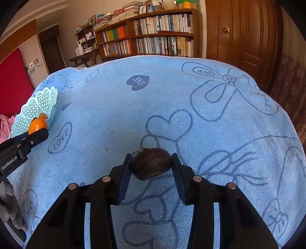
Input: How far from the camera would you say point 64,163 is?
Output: about 15.3cm
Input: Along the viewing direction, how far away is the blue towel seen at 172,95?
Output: about 23.3cm
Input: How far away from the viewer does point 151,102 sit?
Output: about 22.7cm
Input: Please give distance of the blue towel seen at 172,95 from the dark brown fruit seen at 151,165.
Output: about 17.2cm
